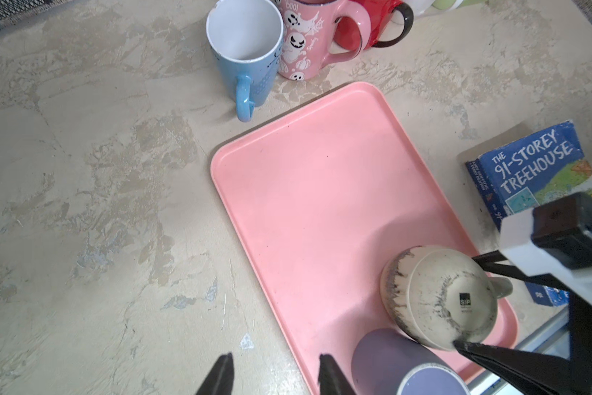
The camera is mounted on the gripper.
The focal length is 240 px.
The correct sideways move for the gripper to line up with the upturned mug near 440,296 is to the right.
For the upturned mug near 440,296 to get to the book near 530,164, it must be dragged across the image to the right.
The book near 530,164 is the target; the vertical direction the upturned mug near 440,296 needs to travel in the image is up.
